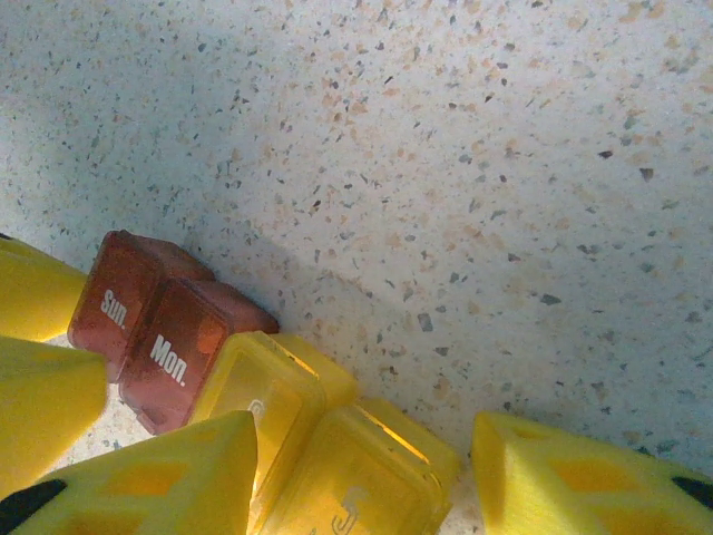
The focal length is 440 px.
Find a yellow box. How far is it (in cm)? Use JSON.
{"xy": [372, 474], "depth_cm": 8.2}
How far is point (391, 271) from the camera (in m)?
0.110
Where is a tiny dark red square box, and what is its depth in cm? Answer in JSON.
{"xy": [196, 314], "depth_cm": 10.9}
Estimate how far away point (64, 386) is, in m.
0.088
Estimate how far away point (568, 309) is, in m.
0.091
